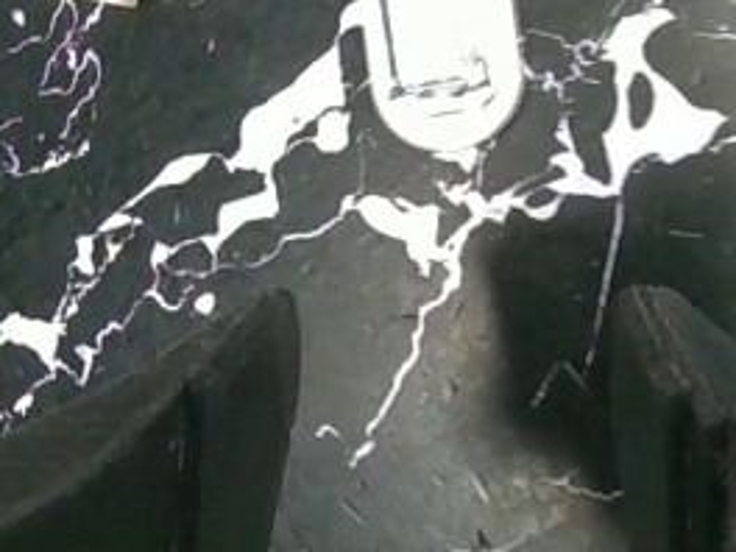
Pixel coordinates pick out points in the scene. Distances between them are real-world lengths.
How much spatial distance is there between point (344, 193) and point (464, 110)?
3.5cm

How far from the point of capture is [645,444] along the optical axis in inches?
5.20

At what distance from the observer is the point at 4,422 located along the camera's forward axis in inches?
9.61

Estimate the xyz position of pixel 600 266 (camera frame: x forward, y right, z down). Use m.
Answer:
(0.198, 0.043, -0.002)

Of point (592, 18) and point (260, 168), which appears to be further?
point (260, 168)

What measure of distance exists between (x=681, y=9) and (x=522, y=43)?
0.030m

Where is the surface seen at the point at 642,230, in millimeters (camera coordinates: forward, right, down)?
(195, 50, -8)

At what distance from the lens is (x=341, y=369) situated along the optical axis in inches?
8.54

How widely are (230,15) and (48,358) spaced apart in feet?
0.265

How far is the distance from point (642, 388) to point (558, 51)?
85mm

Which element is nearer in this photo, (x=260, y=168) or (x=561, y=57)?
(x=561, y=57)

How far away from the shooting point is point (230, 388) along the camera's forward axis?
0.389 ft

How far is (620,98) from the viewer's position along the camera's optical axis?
19.4 centimetres

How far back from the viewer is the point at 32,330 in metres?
0.240

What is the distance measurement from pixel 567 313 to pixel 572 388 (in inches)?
0.55

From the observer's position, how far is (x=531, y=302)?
0.203 m

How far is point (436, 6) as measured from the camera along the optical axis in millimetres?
184

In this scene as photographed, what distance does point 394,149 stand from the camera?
8.24 inches

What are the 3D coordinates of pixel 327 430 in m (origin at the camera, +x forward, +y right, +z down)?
(0.219, -0.007, 0.030)

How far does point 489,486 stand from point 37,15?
0.435 feet
